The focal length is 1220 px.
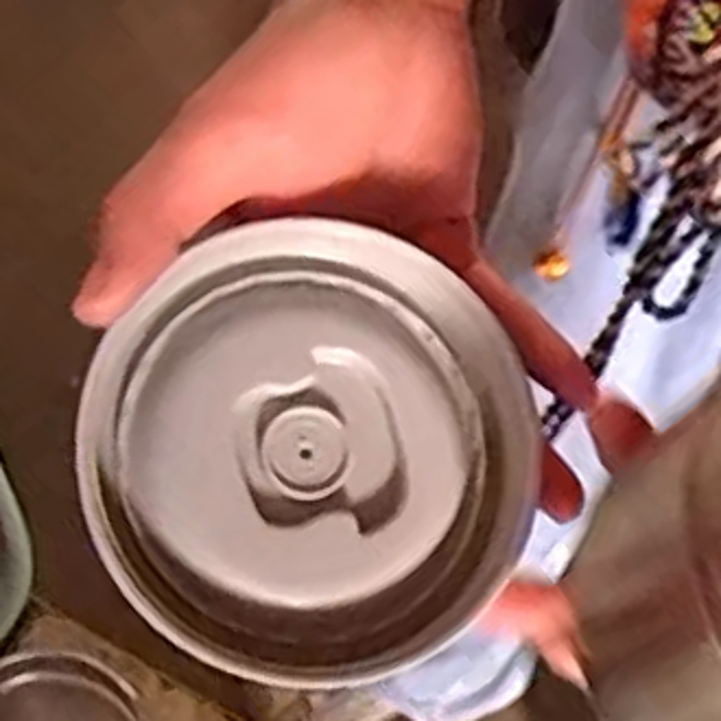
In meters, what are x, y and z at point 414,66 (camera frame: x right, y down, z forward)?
(0.014, -0.076, 0.317)

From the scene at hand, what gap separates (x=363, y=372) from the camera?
305 millimetres

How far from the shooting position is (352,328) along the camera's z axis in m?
0.307

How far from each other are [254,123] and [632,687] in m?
0.154

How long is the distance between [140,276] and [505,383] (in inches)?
3.74

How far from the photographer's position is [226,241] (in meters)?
0.295

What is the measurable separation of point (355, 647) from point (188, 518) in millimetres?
50

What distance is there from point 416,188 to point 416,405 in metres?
0.064

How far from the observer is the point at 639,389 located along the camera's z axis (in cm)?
66.2

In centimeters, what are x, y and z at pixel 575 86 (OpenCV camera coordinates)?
(10.4, -13.2, 59.4)

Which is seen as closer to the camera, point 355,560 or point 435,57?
point 355,560

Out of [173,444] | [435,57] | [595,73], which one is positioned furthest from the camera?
[595,73]

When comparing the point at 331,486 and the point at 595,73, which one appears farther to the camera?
the point at 595,73

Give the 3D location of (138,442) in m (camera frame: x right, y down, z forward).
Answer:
(-0.053, 0.019, 0.288)

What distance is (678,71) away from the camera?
0.313 m

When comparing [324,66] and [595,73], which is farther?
[595,73]

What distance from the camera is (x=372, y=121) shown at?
0.311m

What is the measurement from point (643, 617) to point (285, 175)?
0.434 ft

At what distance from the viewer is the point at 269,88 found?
29.0cm

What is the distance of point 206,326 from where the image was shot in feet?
0.987

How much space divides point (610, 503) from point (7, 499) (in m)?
0.363

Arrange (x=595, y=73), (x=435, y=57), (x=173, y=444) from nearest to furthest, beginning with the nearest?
(x=173, y=444), (x=435, y=57), (x=595, y=73)

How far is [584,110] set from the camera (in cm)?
59.5
